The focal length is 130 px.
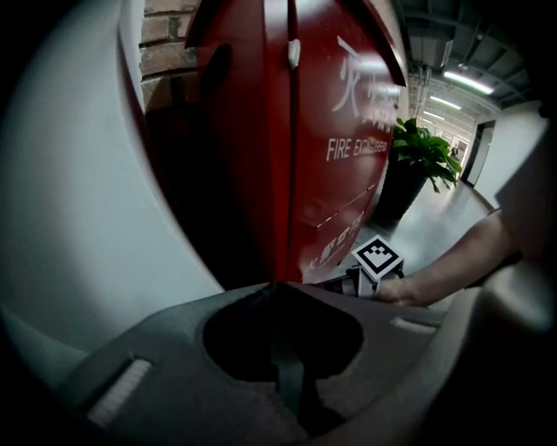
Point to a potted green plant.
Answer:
[422,152]

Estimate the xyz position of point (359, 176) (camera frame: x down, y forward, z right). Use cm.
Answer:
(-5.9, 16.1, 11.3)

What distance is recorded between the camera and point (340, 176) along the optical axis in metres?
0.124

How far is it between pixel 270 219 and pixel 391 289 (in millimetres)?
213

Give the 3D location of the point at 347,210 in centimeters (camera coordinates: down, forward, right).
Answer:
(-1.3, 19.6, 11.3)

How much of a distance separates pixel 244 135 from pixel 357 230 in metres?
0.402

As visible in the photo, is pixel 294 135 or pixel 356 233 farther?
pixel 356 233

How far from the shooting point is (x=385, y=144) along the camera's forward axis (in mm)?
187

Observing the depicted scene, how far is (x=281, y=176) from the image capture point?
7.8 centimetres

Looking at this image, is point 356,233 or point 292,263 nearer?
point 292,263

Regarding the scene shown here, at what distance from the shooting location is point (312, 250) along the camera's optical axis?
18.1cm

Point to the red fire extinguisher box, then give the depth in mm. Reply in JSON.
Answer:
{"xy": [322, 131], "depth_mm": 76}

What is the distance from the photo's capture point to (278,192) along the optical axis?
0.084 metres

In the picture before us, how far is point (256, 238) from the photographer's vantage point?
0.142 m

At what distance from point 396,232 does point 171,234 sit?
3.134 feet

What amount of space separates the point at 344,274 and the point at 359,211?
0.295 metres

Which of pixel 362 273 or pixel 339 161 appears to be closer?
pixel 339 161

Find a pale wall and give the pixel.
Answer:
[79,201]

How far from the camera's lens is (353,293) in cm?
17.1

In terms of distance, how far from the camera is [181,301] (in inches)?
3.52
